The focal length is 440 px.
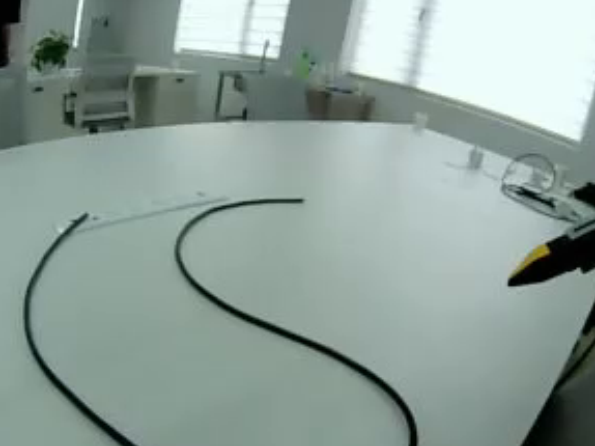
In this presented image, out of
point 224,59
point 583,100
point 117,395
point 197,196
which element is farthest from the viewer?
point 224,59

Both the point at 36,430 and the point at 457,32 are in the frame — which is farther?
the point at 457,32

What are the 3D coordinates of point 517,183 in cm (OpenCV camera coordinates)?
(72.7, -15.5, 134.0)

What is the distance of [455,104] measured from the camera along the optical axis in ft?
8.315

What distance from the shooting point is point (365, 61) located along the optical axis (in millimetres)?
3019

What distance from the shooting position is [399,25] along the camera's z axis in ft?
9.079

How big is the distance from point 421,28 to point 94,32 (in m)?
5.058

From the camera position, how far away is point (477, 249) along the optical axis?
2.366 ft

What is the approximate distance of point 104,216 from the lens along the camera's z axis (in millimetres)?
618

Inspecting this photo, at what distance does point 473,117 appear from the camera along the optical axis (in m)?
2.450

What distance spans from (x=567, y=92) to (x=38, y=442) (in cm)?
261.6

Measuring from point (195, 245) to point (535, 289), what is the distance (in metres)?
0.510

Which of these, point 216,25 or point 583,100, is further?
point 216,25

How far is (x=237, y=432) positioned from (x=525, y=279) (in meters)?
0.270

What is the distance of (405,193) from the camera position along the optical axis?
3.148 ft

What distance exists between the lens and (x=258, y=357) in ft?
1.240

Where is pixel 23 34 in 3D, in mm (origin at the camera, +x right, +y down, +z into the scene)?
(-3599, -2619, 4562)

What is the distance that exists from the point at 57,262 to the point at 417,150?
1335mm

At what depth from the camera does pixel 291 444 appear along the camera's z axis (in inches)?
11.37

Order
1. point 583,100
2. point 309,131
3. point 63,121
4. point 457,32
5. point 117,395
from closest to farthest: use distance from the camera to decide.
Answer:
point 117,395 → point 309,131 → point 583,100 → point 457,32 → point 63,121

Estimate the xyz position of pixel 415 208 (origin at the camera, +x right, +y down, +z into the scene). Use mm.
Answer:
(239, -33, 874)

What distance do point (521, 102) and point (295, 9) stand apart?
203.3 cm

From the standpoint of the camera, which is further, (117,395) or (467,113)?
(467,113)
